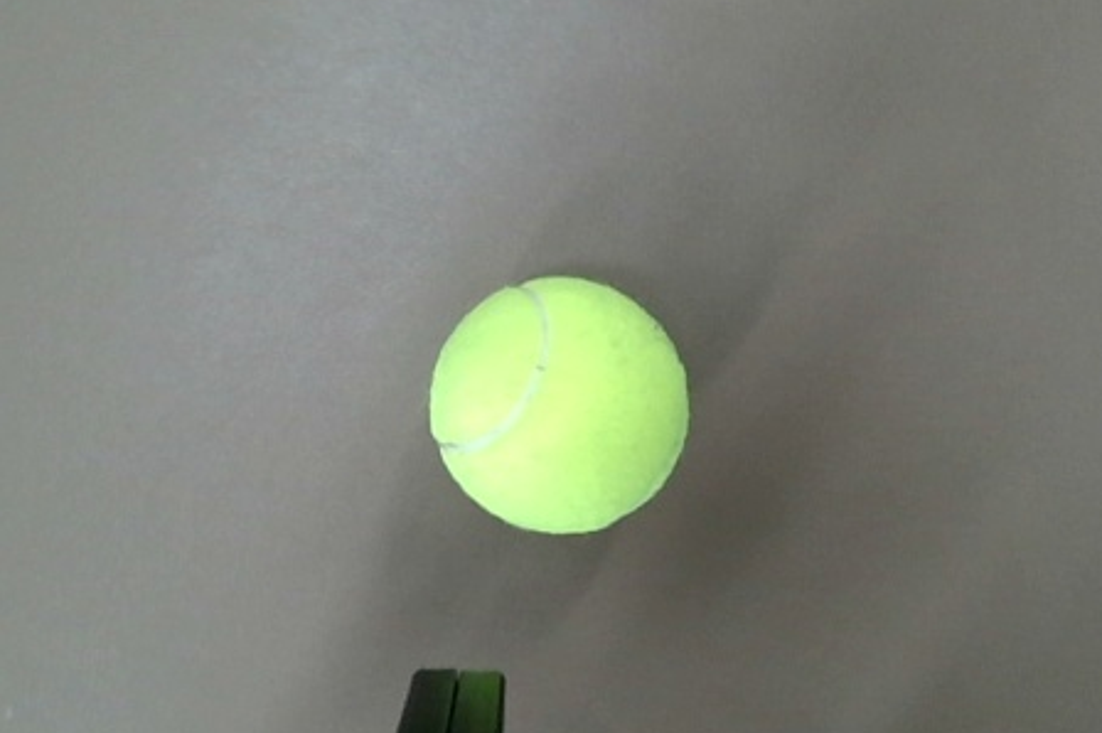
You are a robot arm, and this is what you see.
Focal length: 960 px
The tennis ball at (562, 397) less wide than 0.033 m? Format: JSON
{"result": false}
